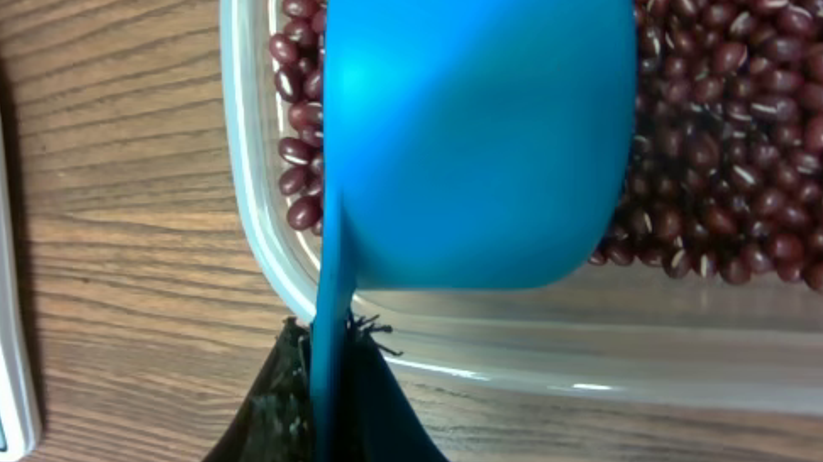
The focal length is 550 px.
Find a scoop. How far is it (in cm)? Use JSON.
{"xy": [481, 41], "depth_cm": 8.0}
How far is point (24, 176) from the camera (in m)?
0.236
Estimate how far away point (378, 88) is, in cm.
7.8
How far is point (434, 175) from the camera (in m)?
0.081
